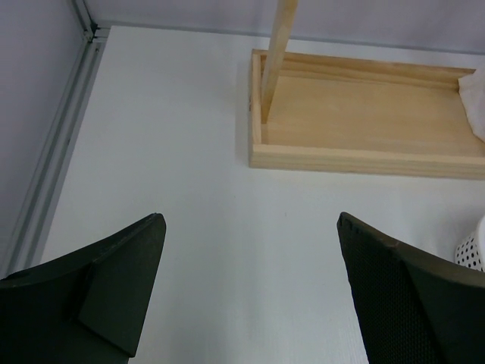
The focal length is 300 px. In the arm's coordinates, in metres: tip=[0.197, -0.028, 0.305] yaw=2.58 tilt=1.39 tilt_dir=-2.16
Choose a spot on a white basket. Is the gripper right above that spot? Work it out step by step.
White basket: pixel (468, 253)
Going straight down, the gripper lands at: (227, 301)
Gap right in the picture ~ 0.347 m
Gap up in the picture ~ 0.065 m
Picture right, in the arm's axes = (cos(yaw), sin(yaw)) = (cos(2.58), sin(2.58)) = (-0.846, 0.533)
Picture up, in the arm's axes = (-sin(yaw), cos(yaw)) = (-0.533, -0.846)
Move = gap right * picture right + gap up * picture up = 0.347 * (-0.846, 0.533) + 0.065 * (-0.533, -0.846) = (-0.328, 0.130) m
Goal = tip + move = (0.197, -0.028) + (-0.328, 0.130) = (-0.131, 0.102) m
Length of the move = sqrt((-0.328)**2 + 0.130**2) = 0.353 m
Lined up (within 0.02 m)? 0.353 >= 0.02, so no
